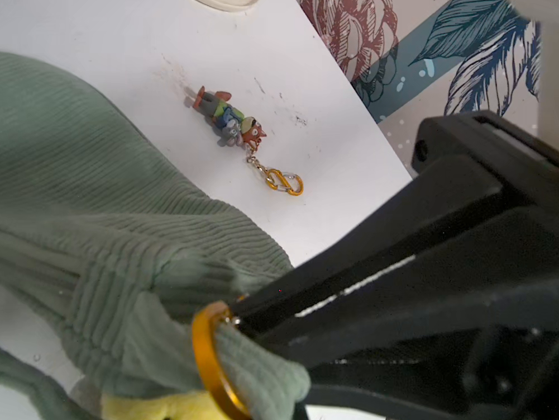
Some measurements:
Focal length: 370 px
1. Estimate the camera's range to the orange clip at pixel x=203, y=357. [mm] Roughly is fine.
85 mm
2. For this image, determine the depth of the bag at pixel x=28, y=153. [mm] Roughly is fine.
237 mm
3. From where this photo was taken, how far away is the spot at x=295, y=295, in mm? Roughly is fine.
96 mm
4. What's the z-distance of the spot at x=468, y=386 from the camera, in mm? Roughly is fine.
102 mm
